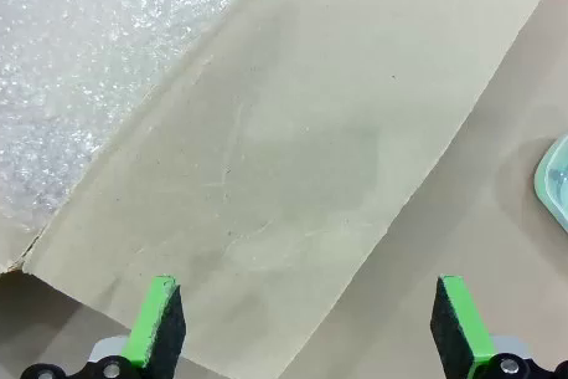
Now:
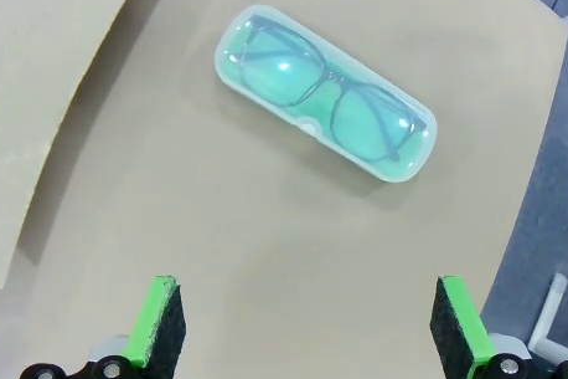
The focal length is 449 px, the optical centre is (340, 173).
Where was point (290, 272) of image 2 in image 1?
out of view
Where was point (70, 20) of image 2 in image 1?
[446, 86]
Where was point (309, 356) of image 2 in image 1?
out of view
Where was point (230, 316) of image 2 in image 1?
out of view
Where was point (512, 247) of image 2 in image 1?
hidden
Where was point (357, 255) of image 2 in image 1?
out of view
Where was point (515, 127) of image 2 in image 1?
out of view
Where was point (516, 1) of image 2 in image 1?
out of view
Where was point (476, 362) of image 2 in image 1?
on the gripper
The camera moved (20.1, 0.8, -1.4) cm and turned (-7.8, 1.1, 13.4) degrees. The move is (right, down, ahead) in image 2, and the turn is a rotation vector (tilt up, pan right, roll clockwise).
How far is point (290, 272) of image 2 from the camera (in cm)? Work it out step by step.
In image 1: out of view, so can't triangulate
Estimated depth ≈ 31.1 cm
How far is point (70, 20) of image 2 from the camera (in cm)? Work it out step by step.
In image 1: (446, 86)
Lens distortion: too large to triangulate
Estimated depth ≈ 22.9 cm
